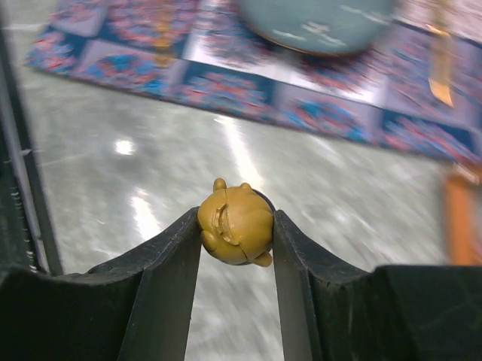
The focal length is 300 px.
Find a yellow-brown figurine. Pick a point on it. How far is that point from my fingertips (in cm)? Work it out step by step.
Where the fingertips would meet: pixel (236, 215), depth ≈ 14.9 cm
Yellow-brown figurine: pixel (235, 226), depth ≈ 11.8 cm
Forward = object depth - fingertip depth = 11.8 - 14.9 = -3.1 cm
Right of the fingertips ≈ 0.1 cm
Down from the fingertips ≈ 0.0 cm
Distance = √(forward² + right² + down²) = √((-3.1)² + 0.1² + 0.0²) = 3.1 cm
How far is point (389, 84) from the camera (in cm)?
35.2
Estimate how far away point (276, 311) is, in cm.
29.5
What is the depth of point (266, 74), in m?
0.349
